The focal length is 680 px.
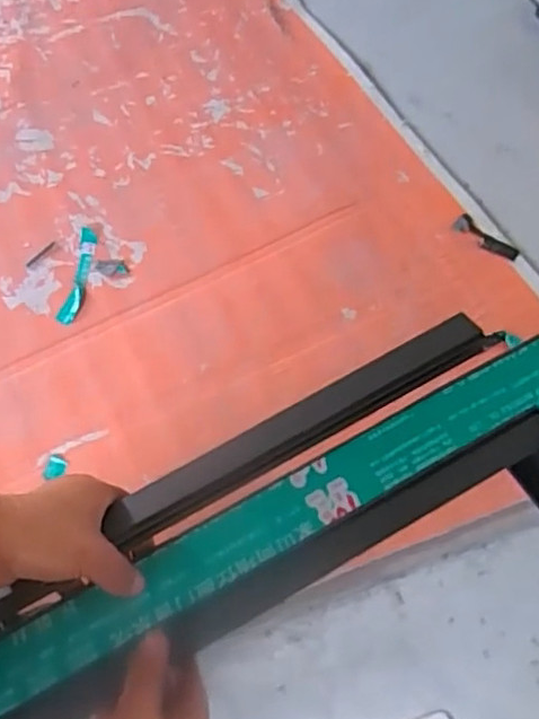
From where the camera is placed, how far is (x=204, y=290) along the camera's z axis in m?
1.55

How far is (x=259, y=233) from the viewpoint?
1626 millimetres

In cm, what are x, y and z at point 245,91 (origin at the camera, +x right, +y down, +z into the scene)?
(-7.0, -73.9, 184.8)

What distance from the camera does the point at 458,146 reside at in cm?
191.1

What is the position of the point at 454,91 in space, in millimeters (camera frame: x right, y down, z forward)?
(495, -735, 1923)

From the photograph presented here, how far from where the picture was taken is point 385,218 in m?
1.69

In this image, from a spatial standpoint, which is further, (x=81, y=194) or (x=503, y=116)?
(x=503, y=116)

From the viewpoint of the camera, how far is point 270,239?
161.7 cm

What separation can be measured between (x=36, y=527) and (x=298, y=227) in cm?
133.9

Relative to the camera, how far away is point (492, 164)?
74.22 inches

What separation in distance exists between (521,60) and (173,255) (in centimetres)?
112.1

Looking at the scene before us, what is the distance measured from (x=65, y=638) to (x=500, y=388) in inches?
14.16

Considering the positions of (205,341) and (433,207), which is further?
(433,207)

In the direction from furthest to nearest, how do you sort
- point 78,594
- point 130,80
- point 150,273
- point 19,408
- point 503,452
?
1. point 130,80
2. point 150,273
3. point 19,408
4. point 503,452
5. point 78,594

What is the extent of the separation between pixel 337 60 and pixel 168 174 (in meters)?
0.61

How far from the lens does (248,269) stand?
1582mm

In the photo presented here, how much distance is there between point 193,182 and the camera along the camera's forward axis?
170.6 cm

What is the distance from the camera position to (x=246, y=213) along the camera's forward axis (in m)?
1.66

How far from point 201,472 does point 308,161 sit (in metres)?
1.41

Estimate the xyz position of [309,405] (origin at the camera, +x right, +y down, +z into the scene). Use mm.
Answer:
(24, 30, 466)

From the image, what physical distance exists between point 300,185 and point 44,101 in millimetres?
762

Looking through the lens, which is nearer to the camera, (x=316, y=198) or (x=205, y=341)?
(x=205, y=341)

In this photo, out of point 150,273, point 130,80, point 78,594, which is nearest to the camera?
point 78,594
